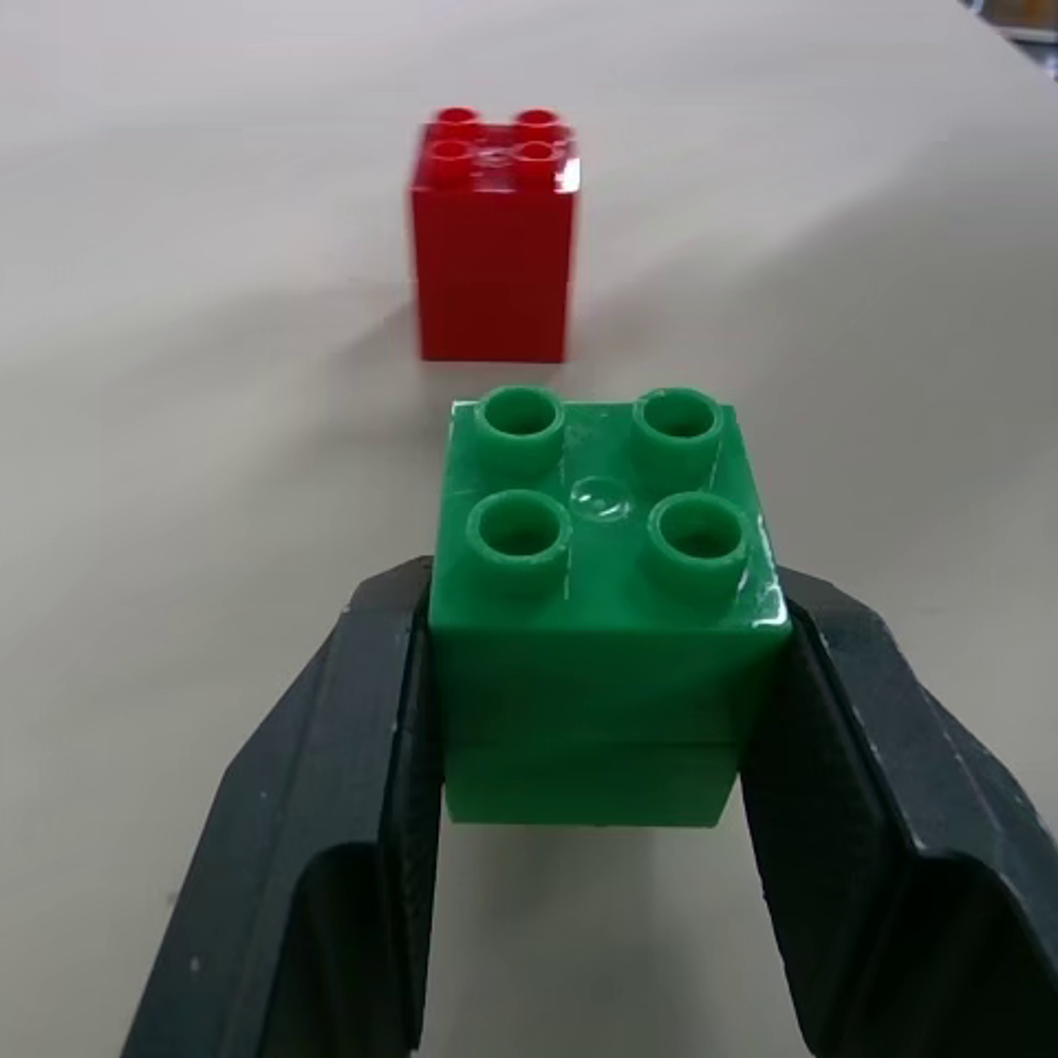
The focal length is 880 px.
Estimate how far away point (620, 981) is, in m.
0.09
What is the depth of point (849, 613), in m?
0.08
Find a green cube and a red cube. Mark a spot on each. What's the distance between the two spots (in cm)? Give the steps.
Green cube: at (596, 591), depth ≈ 7.9 cm
Red cube: at (497, 241), depth ≈ 17.3 cm
Difference across the image ≈ 6.4 cm
Depth difference = 17.3 - 7.9 = 9.4 cm
Total distance = √(difference across the image² + depth difference²) = √(6.4² + 9.4²) = 11.4 cm
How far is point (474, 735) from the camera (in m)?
0.09
